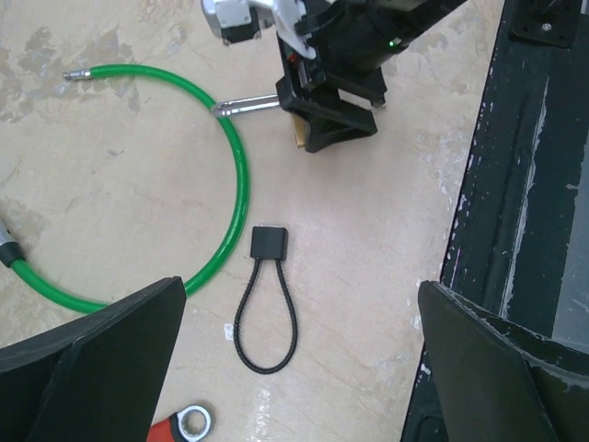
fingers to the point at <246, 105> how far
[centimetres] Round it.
33 cm

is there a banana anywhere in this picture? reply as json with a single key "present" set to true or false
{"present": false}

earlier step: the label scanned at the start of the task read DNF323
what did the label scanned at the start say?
it said DNF323

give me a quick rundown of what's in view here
a pale, stained surface has a curved green hose or cable with metal ends on it, plus a black cord loop attached to a small black block. a black and white robotic gripper reaches in from the top near a silver rod, and part of a red and black item with a metal ring shows at the bottom. a long black rail runs down the right side, and two dark gripper fingers poke in from the lower corners.

